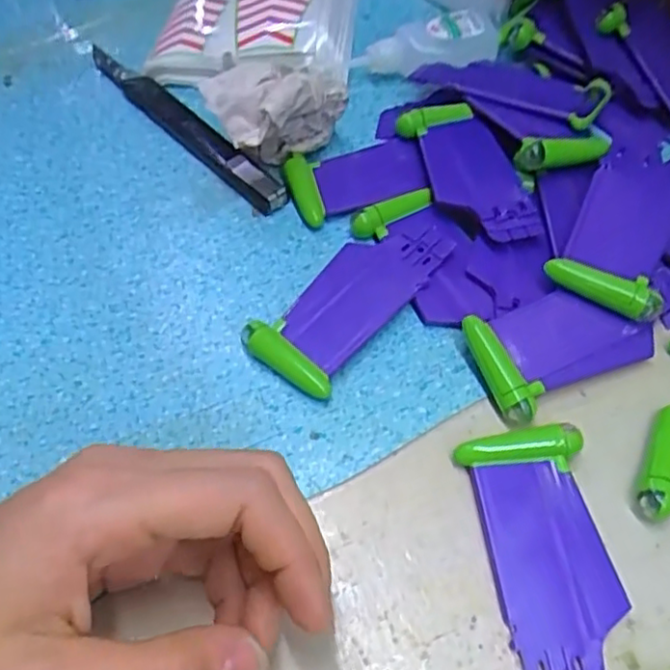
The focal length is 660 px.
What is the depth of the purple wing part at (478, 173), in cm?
29.7
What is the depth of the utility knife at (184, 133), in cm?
33.1
